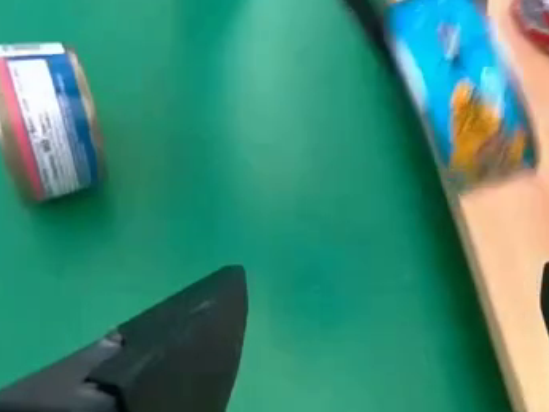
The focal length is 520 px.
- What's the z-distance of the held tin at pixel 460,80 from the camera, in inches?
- 6.5 in
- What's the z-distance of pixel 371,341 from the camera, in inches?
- 12.2 in
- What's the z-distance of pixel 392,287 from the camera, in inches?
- 12.9 in
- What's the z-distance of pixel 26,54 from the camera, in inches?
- 10.6 in
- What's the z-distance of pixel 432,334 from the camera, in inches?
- 12.5 in
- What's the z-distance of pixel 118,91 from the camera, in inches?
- 14.5 in
